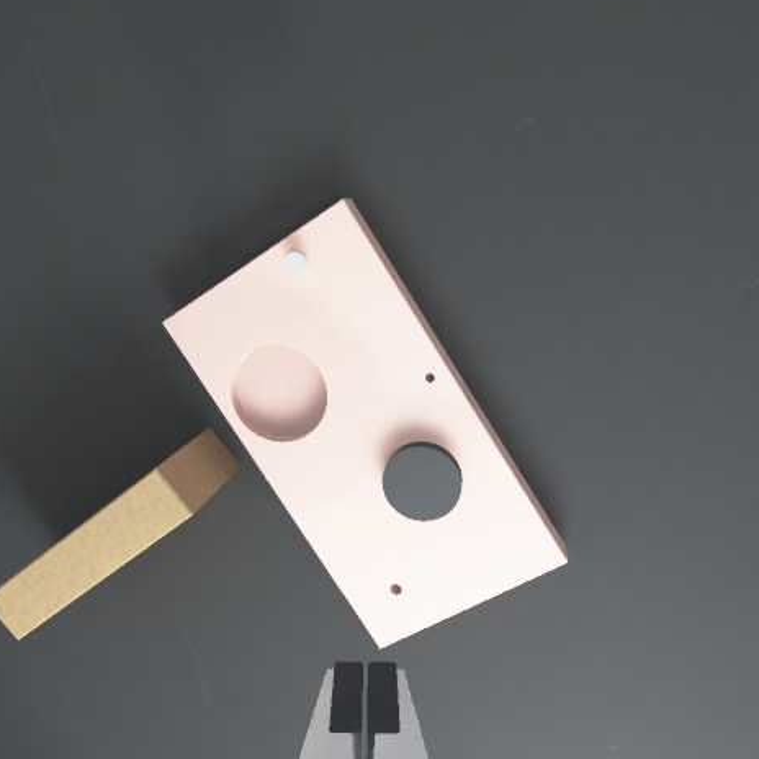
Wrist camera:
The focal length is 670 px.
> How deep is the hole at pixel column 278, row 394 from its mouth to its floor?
0.3 inches
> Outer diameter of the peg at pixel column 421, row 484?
1.3 inches
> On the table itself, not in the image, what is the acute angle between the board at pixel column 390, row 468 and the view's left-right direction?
57 degrees
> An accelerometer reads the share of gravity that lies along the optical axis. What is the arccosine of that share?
18 degrees
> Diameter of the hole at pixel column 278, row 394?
1.7 inches
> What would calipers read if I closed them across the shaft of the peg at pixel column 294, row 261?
0.3 inches
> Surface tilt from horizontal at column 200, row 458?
90 degrees
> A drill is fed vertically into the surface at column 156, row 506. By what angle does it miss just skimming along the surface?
90 degrees
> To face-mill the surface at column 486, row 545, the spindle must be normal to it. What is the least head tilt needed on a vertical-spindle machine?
0 degrees
